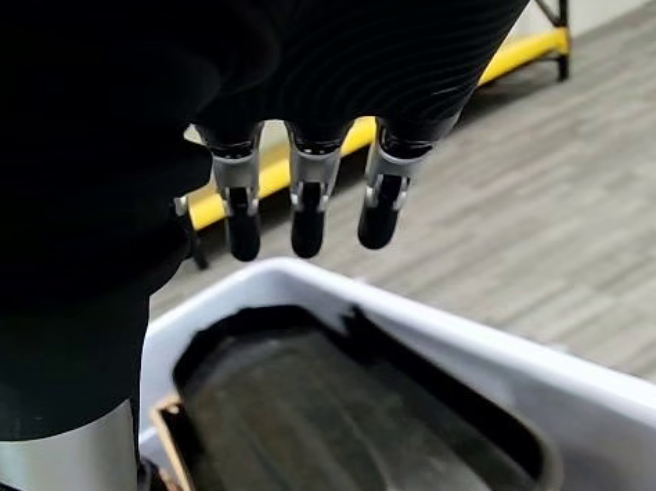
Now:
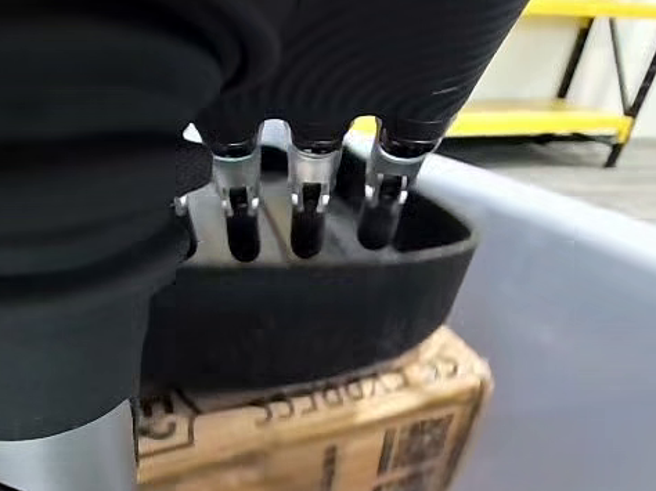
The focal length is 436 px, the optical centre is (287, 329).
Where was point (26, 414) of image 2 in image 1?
on the gripper
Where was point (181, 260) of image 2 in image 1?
on the gripper
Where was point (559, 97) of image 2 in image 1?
hidden
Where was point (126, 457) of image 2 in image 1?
on the gripper
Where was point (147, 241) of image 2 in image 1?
on the gripper
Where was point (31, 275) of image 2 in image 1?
on the gripper
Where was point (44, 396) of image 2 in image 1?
on the gripper
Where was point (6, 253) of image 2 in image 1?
on the gripper
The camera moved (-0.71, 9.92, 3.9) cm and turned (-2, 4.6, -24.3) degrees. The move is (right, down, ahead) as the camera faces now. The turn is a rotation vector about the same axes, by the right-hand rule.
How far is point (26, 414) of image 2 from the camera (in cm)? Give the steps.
In image 1: it moves with the camera, so can't triangulate
Estimated depth ≈ 6.6 cm
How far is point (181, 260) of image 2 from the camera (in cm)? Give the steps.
In image 1: it moves with the camera, so can't triangulate
Estimated depth ≈ 6.9 cm
